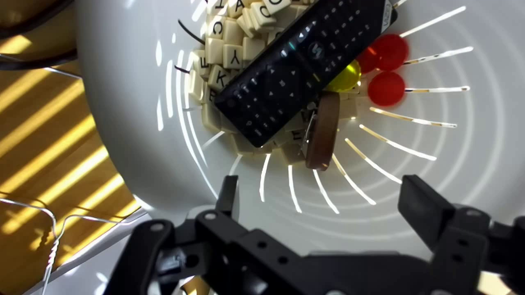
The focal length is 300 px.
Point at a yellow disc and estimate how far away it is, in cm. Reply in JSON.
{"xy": [347, 79], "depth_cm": 26.5}
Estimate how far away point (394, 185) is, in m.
0.239
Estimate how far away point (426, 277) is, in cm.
7.7
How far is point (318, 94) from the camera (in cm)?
24.8
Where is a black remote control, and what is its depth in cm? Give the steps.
Pixel: (290, 72)
Edges: (282, 32), (329, 82)
Apparent span = √((329 - 282)² + (82 - 32)²) = 69 px
Physical span ≈ 5.4 cm
Depth = focal length × physical span / apparent span = 300 × 5.4 / 69 = 23.5 cm
